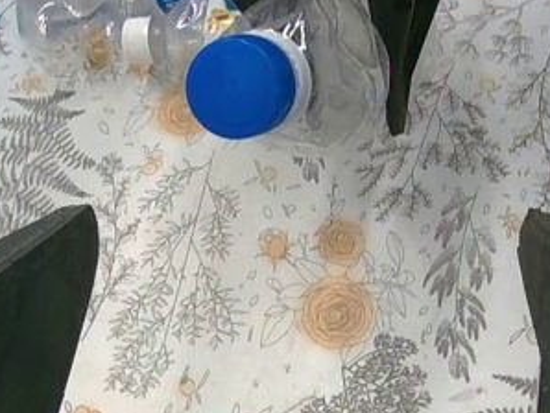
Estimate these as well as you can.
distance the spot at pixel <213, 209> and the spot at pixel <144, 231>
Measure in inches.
1.7 inches
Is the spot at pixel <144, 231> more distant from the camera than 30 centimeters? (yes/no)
Yes
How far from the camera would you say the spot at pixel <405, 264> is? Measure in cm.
40.4 centimeters
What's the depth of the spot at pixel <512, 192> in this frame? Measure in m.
0.411 meters
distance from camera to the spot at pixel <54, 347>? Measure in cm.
13.1 centimeters
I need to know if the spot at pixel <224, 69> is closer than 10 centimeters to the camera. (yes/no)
No
